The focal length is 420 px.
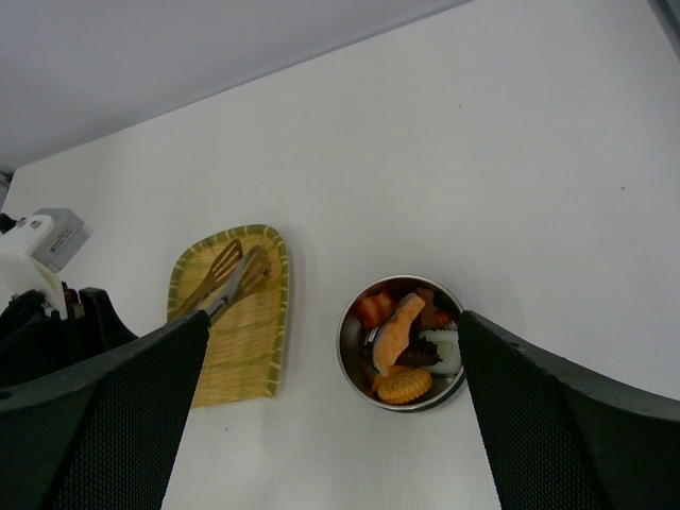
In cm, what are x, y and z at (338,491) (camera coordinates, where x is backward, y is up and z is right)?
(-39.1, -22.0, -0.2)

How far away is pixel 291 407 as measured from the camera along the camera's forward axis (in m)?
0.440

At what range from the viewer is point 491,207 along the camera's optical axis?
1.454ft

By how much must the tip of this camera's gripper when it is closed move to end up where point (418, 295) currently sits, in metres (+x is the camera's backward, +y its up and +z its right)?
(-0.229, -0.014, 0.074)

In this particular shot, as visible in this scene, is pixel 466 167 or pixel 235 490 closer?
pixel 235 490

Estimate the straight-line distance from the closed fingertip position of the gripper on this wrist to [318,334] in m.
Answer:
0.319

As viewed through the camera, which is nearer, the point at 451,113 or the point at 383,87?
the point at 451,113

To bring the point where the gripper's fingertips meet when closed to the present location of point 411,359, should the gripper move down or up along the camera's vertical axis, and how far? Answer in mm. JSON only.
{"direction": "down", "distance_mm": 68}

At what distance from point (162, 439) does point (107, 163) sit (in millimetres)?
768

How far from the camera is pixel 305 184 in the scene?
0.553 meters

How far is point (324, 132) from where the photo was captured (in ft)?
1.892

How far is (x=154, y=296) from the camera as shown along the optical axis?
0.575 meters

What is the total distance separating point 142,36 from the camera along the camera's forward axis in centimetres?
62.6

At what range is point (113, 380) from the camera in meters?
0.087

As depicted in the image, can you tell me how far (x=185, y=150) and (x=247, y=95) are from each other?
135 mm

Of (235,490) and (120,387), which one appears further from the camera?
(235,490)

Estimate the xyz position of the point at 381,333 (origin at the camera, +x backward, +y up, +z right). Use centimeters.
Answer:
(-36.8, -6.6, 3.7)

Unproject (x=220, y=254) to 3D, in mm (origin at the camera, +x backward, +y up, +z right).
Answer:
(-529, 5, -152)

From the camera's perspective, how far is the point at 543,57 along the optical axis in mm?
492

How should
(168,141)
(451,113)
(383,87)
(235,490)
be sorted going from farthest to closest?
1. (168,141)
2. (383,87)
3. (451,113)
4. (235,490)

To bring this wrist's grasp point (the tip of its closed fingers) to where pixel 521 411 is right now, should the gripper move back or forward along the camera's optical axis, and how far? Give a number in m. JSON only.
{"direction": "back", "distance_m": 0.050}

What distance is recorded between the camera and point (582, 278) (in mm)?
383

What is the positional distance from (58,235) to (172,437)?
230 millimetres

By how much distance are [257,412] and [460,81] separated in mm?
467

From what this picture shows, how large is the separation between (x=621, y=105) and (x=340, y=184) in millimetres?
318

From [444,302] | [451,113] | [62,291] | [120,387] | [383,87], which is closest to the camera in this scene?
[120,387]

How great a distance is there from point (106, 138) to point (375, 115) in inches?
21.22
